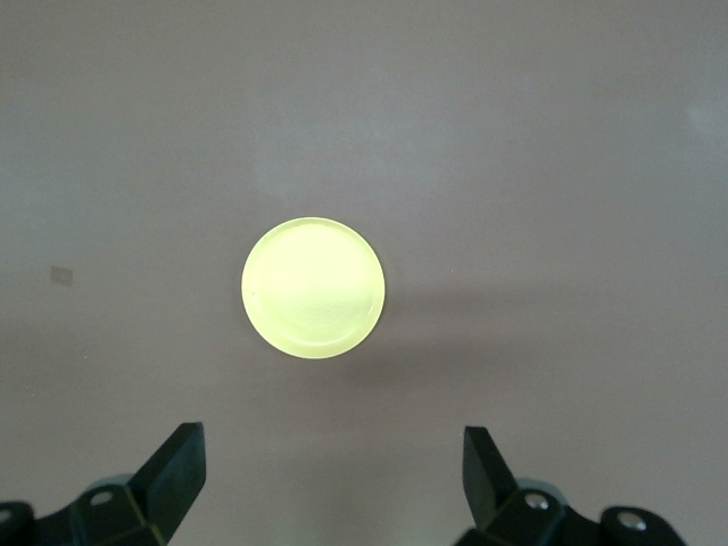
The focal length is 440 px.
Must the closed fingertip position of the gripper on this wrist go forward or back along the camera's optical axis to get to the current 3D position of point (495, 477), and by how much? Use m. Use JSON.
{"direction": "back", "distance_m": 0.049}

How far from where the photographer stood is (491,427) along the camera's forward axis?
600mm

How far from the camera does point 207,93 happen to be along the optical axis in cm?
56.1

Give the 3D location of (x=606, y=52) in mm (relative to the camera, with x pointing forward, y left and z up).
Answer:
(537, -296, 274)

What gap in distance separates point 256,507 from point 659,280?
24.98 inches

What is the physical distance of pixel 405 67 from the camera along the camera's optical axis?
54.8cm

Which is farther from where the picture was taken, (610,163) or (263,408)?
(263,408)

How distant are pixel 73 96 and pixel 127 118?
0.077m

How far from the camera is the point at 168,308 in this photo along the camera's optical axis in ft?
1.959

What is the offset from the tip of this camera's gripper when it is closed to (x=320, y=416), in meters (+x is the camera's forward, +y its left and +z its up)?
(0.444, 0.054, -0.137)

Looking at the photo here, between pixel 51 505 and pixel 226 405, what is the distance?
0.310 metres

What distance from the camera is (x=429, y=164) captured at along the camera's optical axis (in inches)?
22.13

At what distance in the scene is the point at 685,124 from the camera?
1.786 ft

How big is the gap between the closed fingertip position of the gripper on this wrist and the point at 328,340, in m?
0.428

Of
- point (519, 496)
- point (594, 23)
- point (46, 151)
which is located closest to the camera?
point (519, 496)

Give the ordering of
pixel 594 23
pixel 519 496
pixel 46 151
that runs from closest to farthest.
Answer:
pixel 519 496 < pixel 594 23 < pixel 46 151

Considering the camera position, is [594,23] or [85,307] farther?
[85,307]

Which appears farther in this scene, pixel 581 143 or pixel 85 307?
pixel 85 307

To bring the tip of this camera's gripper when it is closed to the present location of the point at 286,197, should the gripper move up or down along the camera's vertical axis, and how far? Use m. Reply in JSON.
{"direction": "up", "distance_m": 0.161}

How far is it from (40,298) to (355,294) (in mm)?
436

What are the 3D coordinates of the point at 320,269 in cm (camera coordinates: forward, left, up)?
(57.8, 6.1, 0.8)

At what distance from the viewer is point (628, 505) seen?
0.606m

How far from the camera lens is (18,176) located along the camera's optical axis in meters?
0.582

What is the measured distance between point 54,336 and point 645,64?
0.855 m

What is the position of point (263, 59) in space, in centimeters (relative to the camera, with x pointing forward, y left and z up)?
(55.3, 13.1, 27.2)

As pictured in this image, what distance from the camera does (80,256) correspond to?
593mm

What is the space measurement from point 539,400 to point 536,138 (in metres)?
0.346
